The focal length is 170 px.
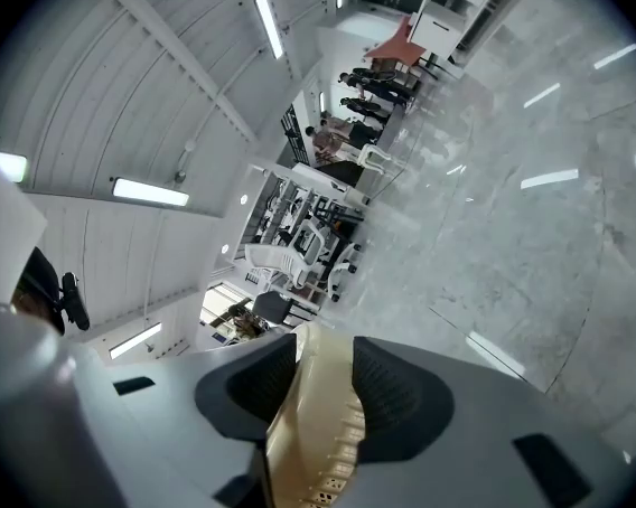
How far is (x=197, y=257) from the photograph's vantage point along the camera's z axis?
350.2 centimetres

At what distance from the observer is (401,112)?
3015 mm

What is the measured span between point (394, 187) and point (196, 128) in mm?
2967

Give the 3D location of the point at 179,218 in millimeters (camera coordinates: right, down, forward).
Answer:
(-2502, -642, 2574)

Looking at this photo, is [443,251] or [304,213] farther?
[304,213]

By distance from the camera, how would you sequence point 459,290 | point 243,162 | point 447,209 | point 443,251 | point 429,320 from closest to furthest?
point 459,290 → point 429,320 → point 443,251 → point 447,209 → point 243,162

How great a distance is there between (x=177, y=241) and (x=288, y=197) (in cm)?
231.6

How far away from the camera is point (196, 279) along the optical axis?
375.6 centimetres

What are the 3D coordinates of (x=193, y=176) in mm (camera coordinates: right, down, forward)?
(-2179, -1352, 2443)

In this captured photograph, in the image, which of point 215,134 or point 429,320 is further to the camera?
point 215,134

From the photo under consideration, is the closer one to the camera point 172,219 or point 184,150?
point 184,150

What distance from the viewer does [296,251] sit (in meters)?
1.256

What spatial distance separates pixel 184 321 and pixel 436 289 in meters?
5.488

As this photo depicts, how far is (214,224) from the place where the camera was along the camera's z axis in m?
3.612

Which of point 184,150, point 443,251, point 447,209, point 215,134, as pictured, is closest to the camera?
point 443,251

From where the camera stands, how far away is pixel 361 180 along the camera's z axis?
10.959 feet

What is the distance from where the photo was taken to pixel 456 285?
0.287 meters

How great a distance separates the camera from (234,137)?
2819mm

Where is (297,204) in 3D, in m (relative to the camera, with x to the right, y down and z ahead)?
(-0.373, -0.889, 2.947)

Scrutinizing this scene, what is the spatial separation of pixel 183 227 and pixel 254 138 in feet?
7.705

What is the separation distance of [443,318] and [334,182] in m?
5.184

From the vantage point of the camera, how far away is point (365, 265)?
3.494 ft

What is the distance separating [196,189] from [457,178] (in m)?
3.632
